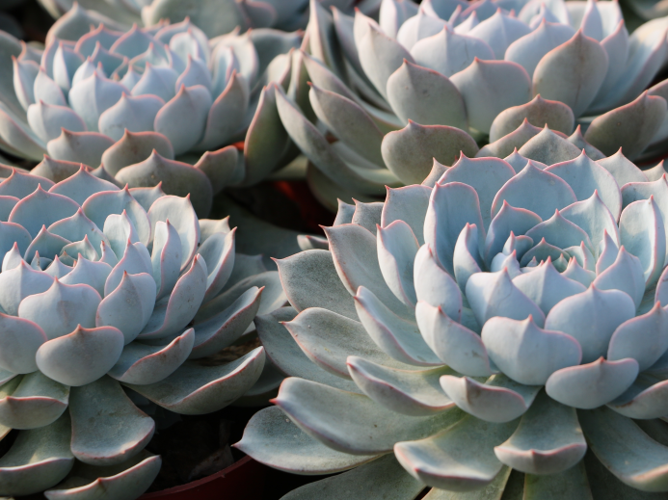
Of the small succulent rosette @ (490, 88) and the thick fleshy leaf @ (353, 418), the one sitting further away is the small succulent rosette.
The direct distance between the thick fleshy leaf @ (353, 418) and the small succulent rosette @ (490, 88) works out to 10 centimetres.
